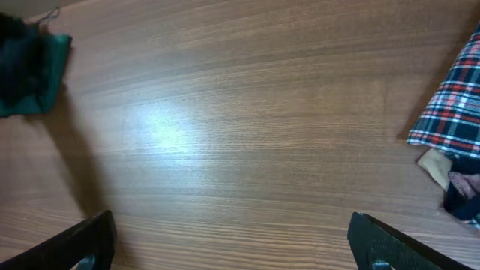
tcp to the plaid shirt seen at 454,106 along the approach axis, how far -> 22.3 centimeters
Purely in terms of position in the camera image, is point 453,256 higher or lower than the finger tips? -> Lower
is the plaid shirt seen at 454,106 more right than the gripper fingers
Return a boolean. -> True
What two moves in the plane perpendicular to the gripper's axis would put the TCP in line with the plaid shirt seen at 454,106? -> Right 27.3 centimeters, down 2.3 centimeters
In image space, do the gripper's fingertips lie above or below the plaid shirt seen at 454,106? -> Below
